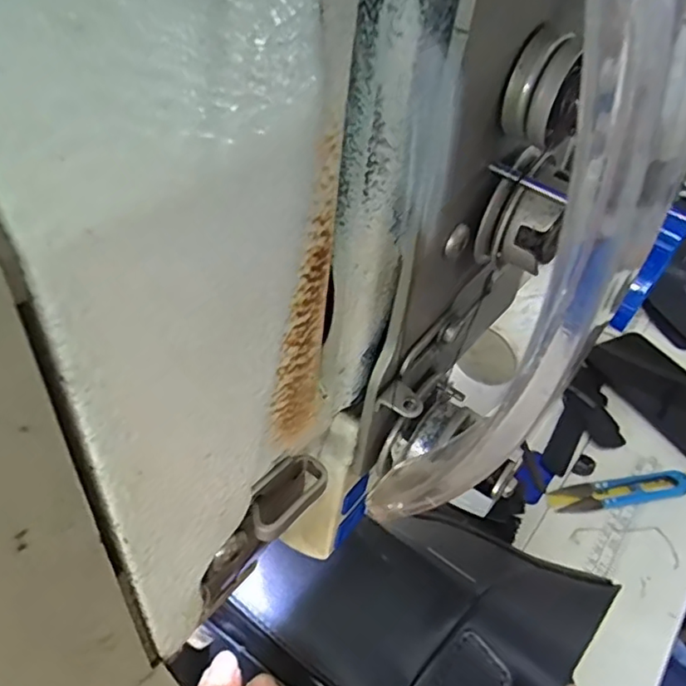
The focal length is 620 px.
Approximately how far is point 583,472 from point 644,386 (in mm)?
132

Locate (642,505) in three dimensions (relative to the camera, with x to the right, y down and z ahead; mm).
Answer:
(242, 131, 483)

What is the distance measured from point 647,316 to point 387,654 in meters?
0.541

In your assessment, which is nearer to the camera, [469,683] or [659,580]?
[469,683]

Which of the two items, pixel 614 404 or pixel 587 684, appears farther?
pixel 614 404

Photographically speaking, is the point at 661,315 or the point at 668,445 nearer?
the point at 668,445

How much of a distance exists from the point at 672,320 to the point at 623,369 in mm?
94

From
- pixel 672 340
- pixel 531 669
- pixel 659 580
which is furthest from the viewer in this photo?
pixel 672 340

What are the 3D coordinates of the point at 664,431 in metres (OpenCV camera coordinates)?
(0.290, 0.080, 0.541)

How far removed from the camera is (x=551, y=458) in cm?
51.7

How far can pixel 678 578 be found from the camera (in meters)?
0.440

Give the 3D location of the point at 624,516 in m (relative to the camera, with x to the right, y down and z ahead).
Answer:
(0.224, 0.138, 0.476)

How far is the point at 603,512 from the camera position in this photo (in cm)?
48.0

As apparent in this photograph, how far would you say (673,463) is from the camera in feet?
1.697

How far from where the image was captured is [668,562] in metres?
0.450

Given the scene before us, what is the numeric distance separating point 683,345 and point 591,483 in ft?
0.714

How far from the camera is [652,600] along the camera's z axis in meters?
0.428

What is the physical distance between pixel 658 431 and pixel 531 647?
1.155 feet

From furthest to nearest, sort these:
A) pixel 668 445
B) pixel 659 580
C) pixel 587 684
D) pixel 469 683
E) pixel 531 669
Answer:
pixel 668 445 → pixel 659 580 → pixel 587 684 → pixel 531 669 → pixel 469 683

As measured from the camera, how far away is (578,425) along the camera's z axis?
0.541 metres

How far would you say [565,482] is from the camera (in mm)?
508

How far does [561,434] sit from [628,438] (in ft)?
0.203

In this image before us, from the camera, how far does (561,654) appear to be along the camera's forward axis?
0.259 m
